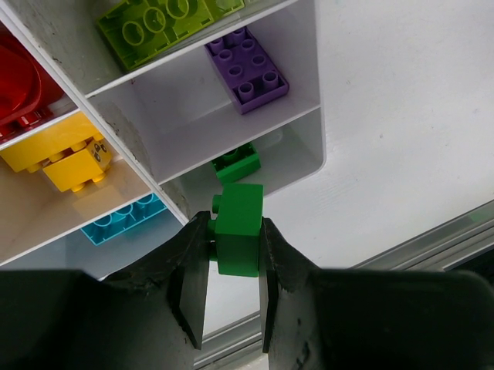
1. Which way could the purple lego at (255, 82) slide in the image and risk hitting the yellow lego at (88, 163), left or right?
left
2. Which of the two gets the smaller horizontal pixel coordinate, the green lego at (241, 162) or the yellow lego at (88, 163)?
the yellow lego
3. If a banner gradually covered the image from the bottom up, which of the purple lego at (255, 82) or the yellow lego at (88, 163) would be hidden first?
the yellow lego
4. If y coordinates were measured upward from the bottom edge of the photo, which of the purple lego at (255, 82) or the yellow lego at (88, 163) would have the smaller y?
the yellow lego
